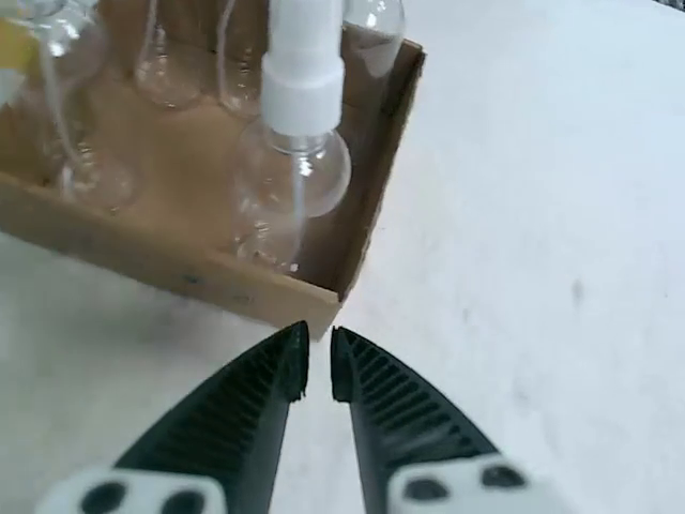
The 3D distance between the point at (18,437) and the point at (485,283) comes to 0.244 m.
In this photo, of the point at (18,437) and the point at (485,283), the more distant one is the point at (485,283).
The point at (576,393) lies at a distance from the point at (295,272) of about 0.160 m.
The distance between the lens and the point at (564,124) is 0.335 m.
